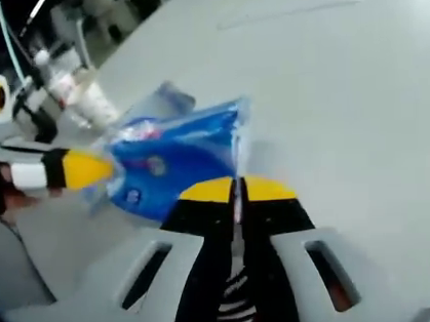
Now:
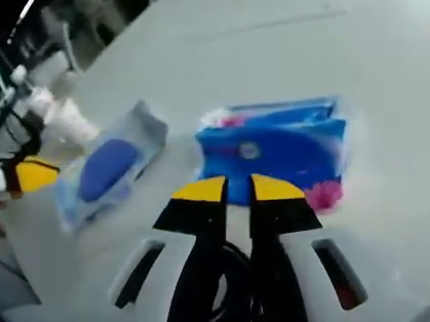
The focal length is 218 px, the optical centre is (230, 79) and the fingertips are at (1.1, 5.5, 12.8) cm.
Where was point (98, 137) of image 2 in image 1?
[121, 118]
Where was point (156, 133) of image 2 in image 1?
[185, 108]
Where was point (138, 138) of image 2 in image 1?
[165, 115]
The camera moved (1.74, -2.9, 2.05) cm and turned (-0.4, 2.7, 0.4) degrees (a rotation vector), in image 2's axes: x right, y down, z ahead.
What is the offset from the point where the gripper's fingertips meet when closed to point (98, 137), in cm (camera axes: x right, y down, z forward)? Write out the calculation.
Same point in image 1: (121, 118)
Lens distortion: too large to triangulate
Depth ≈ 27.7 cm
Right of the camera ≈ -19.9 cm
Down from the camera ≈ 8.8 cm
Offset = (right, down, depth) - fingertips = (-19.9, 8.8, 27.7) - (1.1, 5.5, 12.8) = (-21.0, 3.3, 14.9) cm
Between the fingers? no
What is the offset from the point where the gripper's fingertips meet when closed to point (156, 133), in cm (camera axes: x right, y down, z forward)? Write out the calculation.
Same point in image 1: (185, 108)
Lens distortion: too large to triangulate
Depth ≈ 23.6 cm
Right of the camera ≈ -8.4 cm
Down from the camera ≈ 6.2 cm
Offset = (right, down, depth) - fingertips = (-8.4, 6.2, 23.6) - (1.1, 5.5, 12.8) = (-9.5, 0.7, 10.8) cm
Between the fingers? no
